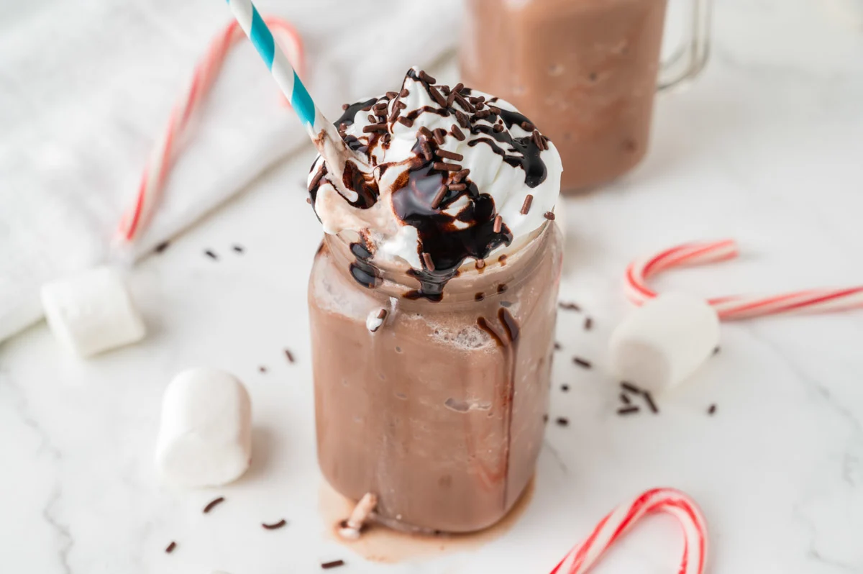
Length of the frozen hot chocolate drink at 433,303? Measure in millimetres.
129 millimeters.
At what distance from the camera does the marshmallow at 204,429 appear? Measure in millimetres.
507 millimeters.
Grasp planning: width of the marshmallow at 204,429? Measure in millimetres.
31 millimeters.
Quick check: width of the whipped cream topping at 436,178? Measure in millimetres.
71 millimeters.
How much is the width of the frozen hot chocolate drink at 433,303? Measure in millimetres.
72 millimeters.
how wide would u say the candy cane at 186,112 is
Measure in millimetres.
47 millimeters.
